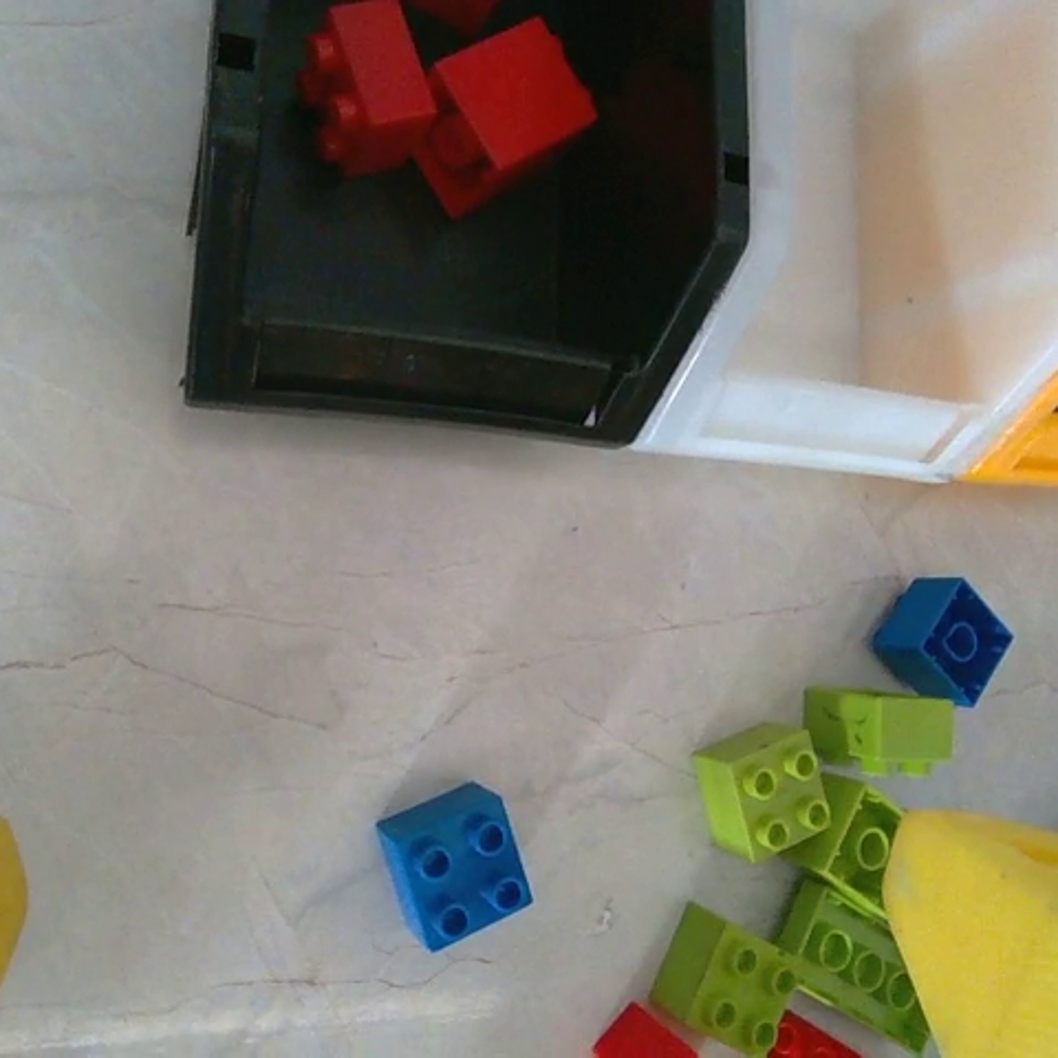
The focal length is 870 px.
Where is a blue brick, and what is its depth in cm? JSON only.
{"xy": [450, 847], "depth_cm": 22.4}
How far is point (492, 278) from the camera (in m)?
0.258
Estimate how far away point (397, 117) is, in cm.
21.6
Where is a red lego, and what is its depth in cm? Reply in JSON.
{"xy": [362, 78], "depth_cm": 21.3}
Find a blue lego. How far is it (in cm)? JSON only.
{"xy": [940, 640], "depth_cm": 28.5}
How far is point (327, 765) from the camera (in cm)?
23.5
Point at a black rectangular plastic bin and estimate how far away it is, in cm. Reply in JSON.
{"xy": [549, 309], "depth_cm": 26.4}
